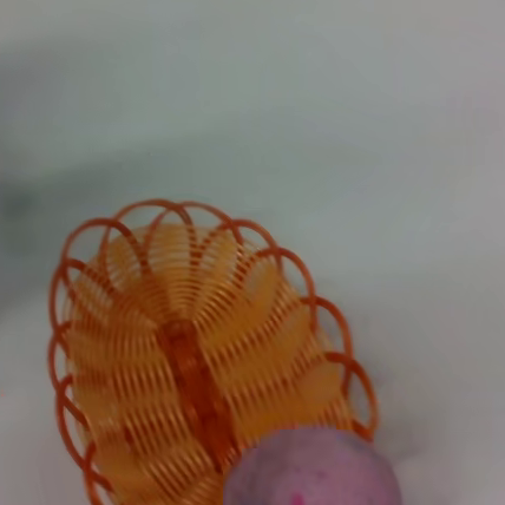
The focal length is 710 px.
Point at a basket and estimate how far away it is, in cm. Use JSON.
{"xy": [192, 348], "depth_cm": 34.5}
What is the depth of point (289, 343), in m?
0.33
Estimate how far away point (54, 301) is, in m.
0.33
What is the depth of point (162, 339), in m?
0.35
